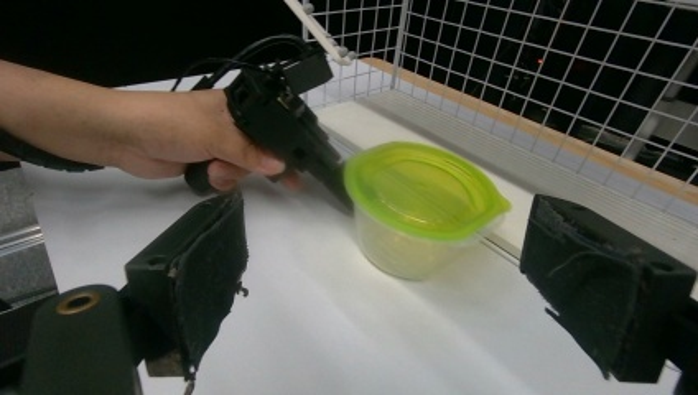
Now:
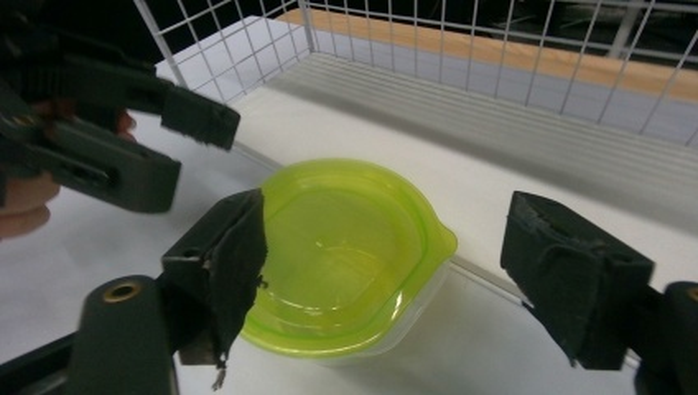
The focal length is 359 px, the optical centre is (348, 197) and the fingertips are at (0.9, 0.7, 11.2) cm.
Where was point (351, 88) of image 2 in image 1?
[421, 119]
